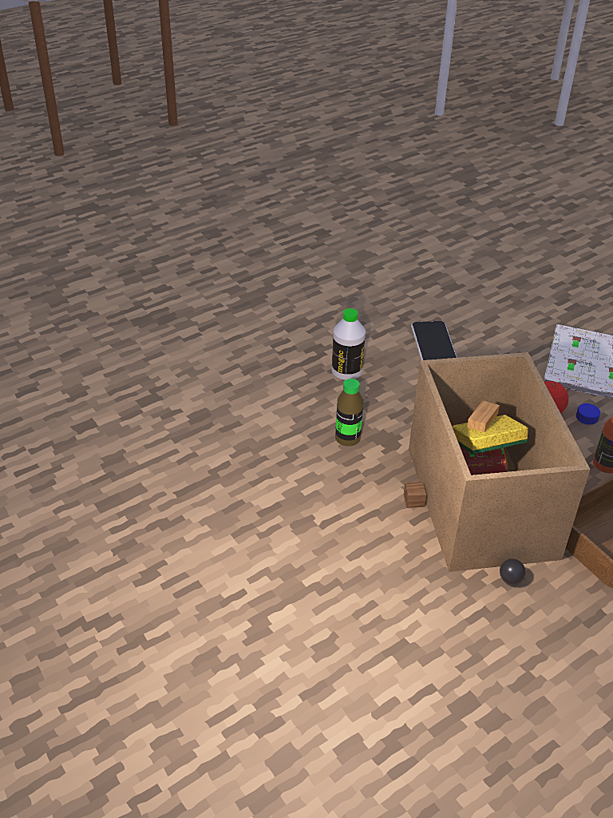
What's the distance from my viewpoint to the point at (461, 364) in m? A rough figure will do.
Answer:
Around 1.6m
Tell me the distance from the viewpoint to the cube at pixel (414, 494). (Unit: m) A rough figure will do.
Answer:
Around 1.6m
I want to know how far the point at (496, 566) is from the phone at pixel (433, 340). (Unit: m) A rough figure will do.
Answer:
Around 0.6m
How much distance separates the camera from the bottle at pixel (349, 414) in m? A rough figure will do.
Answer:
Around 1.7m
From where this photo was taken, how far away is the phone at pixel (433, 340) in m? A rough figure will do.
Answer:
Around 2.0m
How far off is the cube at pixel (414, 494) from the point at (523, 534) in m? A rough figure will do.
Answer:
Around 0.2m
